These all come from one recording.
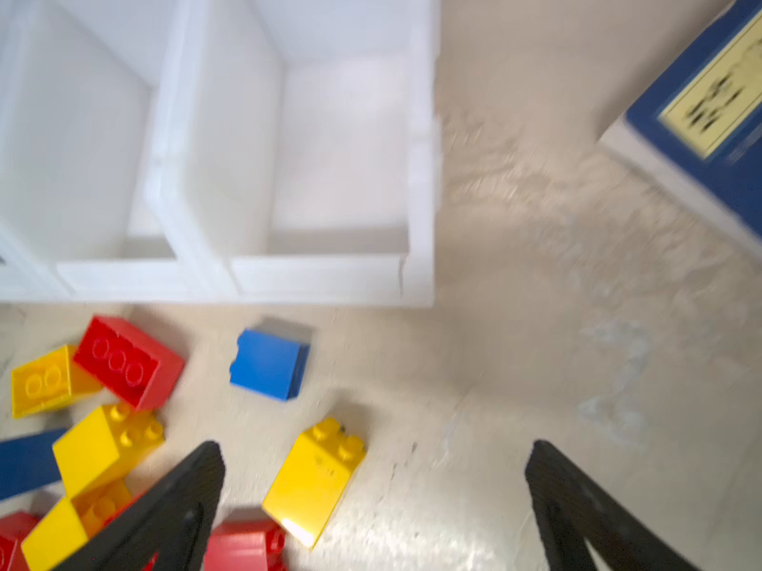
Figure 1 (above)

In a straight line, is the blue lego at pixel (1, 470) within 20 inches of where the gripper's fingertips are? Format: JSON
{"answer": true}
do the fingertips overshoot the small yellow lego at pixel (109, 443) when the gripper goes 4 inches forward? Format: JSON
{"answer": true}
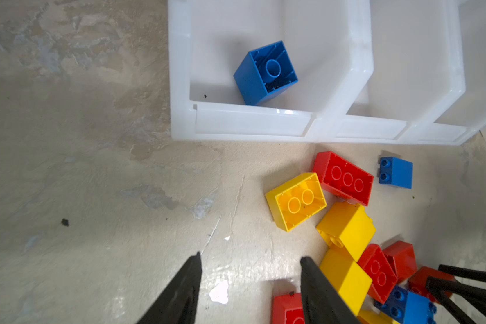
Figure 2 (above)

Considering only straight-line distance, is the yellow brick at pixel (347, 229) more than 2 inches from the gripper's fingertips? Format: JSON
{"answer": true}
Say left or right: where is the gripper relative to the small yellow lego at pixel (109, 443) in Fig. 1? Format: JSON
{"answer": "right"}
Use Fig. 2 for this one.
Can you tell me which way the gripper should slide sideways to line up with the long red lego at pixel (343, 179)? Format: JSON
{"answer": "right"}
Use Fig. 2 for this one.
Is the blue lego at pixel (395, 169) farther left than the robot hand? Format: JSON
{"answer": false}
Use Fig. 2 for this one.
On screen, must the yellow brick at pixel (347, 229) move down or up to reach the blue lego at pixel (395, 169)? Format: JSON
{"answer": "up"}
